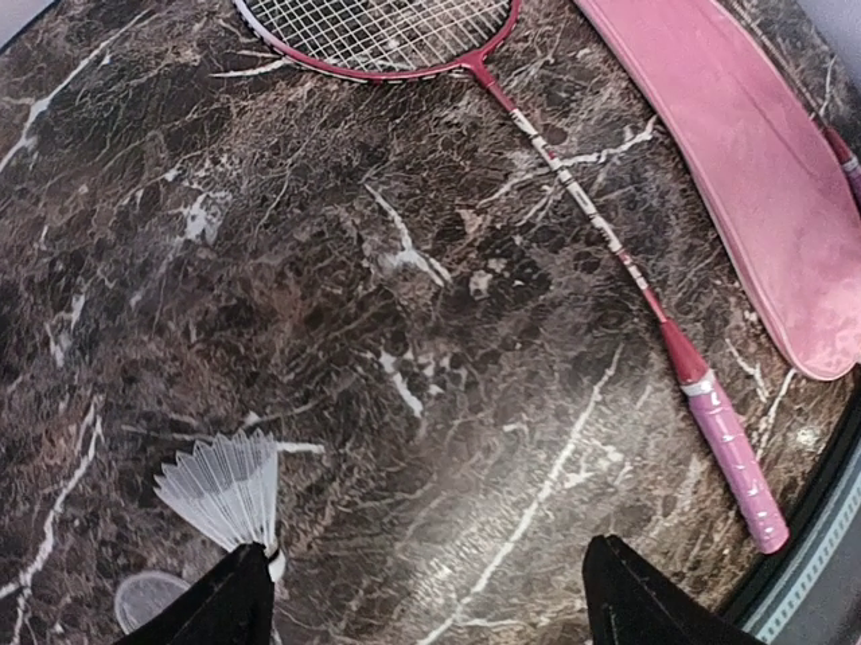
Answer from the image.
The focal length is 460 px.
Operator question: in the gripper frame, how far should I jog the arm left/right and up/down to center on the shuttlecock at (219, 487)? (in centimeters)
left 11.0, then down 8.3
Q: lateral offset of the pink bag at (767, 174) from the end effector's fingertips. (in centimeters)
right 29.1
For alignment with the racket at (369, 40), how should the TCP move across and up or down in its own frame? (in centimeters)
left 3.5, then up 14.7
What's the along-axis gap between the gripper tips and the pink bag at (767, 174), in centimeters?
26.5
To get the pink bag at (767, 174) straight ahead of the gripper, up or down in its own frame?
up
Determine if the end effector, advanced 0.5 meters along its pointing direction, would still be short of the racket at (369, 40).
no
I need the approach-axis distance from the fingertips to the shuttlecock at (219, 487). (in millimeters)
104
